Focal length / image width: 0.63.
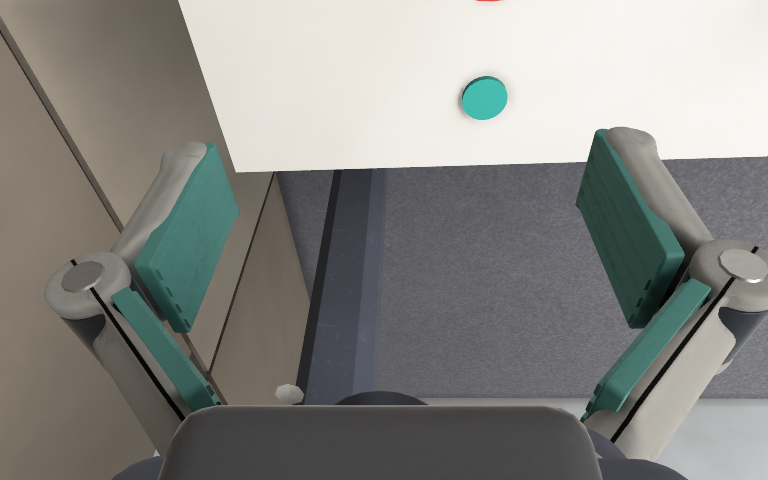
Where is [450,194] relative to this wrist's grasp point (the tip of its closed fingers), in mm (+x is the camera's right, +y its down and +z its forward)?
(179, -107, 1231)

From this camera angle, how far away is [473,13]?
31.6 cm

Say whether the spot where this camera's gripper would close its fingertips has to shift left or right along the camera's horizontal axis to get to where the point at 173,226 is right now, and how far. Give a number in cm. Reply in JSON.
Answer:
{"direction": "left", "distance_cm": 5.1}

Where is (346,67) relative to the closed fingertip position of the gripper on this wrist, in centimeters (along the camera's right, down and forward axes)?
(-3.1, -10.2, 21.0)

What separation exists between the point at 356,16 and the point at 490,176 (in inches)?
41.06

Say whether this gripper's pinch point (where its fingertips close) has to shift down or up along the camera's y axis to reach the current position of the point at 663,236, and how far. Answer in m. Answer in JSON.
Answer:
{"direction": "down", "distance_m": 0.018}

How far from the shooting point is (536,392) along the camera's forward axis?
6.898 feet

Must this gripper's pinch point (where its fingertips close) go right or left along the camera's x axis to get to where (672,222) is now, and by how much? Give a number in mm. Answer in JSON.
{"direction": "right", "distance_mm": 52}

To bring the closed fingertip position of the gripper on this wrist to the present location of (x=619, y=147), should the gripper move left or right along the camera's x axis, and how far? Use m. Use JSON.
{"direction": "right", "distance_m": 0.050}

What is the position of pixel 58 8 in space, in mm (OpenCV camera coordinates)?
(-348, -247, 528)

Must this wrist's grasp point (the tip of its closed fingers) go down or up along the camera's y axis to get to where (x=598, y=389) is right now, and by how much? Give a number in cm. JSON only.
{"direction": "down", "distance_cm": 4.2}

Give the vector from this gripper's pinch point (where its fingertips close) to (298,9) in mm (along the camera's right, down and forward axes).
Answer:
(-60, -130, 183)

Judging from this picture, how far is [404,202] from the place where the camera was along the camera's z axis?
1392mm

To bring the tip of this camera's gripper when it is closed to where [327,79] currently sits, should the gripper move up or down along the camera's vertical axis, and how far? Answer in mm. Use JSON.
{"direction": "up", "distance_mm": 95}

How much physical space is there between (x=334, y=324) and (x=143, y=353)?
1.744 ft

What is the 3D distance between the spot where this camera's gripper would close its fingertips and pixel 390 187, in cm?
122.8

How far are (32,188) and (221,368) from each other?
0.54 m

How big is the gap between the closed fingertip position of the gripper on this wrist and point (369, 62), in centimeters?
23.2

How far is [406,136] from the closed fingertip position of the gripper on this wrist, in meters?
0.26

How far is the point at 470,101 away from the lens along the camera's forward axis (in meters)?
0.35
